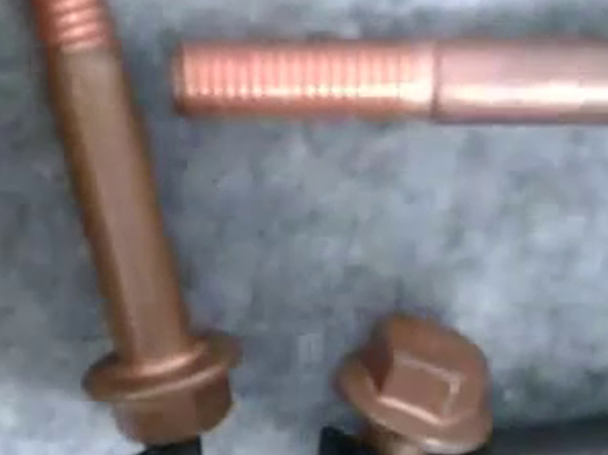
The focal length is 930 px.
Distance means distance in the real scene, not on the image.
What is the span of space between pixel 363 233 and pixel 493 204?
17mm

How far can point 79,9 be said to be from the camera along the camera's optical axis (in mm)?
106

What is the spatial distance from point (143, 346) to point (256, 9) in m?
0.043

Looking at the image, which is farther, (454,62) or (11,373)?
(11,373)

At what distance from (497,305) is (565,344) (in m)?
0.011

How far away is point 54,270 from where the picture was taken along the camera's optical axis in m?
0.123

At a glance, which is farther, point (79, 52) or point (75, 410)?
point (75, 410)

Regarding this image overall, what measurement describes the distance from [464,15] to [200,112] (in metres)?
0.033

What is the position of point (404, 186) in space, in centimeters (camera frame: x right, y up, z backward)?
(1.3, 0.5, -12.0)

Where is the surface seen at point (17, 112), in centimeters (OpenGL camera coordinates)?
(-3.6, 1.4, -11.7)

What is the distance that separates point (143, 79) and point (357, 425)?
5.6 centimetres

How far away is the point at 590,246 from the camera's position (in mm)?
123

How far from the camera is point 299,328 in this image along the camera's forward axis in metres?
0.126

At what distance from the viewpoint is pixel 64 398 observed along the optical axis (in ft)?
0.424

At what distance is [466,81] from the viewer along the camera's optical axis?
0.107m

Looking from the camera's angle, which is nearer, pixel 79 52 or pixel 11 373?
pixel 79 52

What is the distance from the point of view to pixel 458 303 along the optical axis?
0.125m

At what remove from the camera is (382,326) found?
0.117 meters

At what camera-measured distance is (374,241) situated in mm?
123

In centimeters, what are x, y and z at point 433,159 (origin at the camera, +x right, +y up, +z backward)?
(1.6, 0.8, -11.9)
